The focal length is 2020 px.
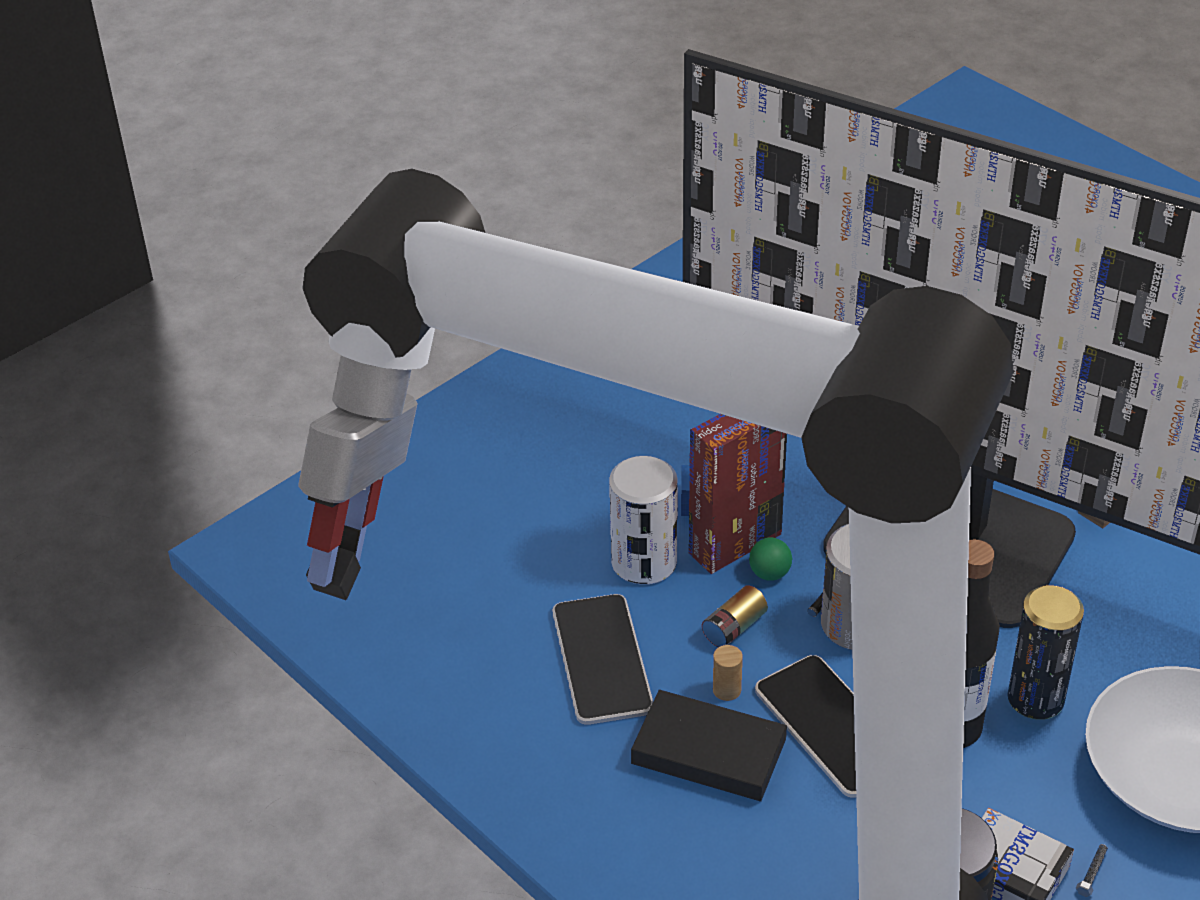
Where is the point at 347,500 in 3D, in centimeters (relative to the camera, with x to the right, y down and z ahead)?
(-19.0, 3.8, 152.6)

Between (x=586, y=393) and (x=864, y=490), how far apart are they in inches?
41.37

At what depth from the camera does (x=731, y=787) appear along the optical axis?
182.7 cm

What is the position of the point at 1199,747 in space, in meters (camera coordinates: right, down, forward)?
(0.549, 0.272, 1.854)

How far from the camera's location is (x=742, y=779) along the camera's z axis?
5.959ft

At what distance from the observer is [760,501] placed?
200.9 centimetres

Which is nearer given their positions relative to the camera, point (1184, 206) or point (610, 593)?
point (1184, 206)

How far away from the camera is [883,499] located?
1197 millimetres

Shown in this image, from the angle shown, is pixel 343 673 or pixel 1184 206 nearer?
pixel 1184 206

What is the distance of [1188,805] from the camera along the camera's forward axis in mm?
1807

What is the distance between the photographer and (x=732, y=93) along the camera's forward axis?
6.019ft

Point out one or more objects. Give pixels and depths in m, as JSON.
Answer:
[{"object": "can", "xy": [1045, 652], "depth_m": 1.818}, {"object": "box", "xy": [734, 489], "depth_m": 1.969}]

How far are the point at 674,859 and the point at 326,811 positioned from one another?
1076 millimetres

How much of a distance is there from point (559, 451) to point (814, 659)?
393 mm

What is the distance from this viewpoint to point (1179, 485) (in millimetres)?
1848

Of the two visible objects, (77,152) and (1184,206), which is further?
(77,152)

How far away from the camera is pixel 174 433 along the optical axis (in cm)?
331.6

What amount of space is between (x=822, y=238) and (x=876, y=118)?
154mm
